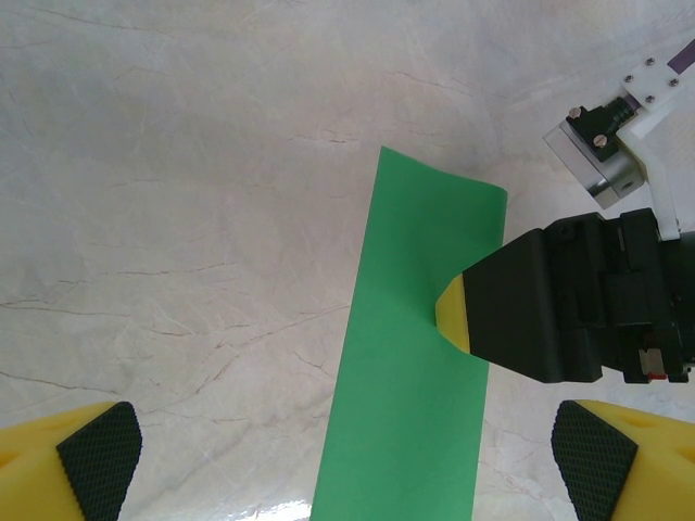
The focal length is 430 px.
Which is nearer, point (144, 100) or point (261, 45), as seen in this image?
point (144, 100)

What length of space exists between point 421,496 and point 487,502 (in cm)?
6.0

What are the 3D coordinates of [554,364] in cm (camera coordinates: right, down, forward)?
(8.1, 3.9, 16.1)

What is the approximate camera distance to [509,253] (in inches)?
6.94

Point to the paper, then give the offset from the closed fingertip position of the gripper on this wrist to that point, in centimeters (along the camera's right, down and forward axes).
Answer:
[418, 359], offset (4.1, 1.8, 14.0)

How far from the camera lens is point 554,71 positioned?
0.333 m

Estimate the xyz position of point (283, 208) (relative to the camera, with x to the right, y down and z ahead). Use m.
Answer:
(-0.025, -0.024, 0.190)

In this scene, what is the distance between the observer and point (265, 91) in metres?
0.187

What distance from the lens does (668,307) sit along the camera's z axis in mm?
148

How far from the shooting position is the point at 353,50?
0.710 feet

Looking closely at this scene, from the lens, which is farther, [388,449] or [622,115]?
[388,449]

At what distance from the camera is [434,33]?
0.830 feet

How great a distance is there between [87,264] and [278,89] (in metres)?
0.108

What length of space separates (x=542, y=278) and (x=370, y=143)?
4.22 inches

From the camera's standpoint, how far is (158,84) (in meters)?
0.161

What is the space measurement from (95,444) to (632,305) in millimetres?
170

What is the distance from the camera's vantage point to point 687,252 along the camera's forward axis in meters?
0.159

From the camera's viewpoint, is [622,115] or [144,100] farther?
[622,115]
